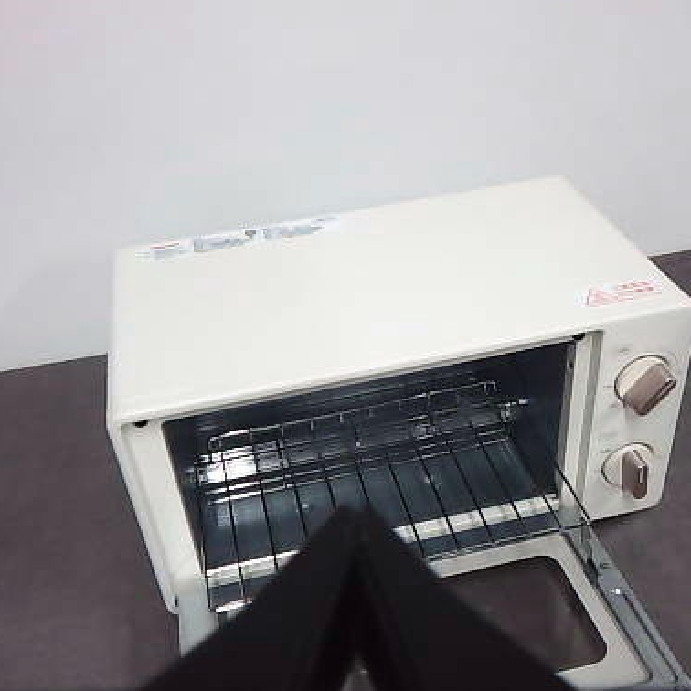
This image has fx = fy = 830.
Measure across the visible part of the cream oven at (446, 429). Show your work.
Actual size: about 36.8 cm
Endpoints: (108, 419), (673, 436)
Size in pixels = sqrt((673 - 108)^2 + (436 - 419)^2) = 565 px
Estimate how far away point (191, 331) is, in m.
0.518
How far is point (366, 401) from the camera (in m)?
0.706
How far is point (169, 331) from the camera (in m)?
0.520
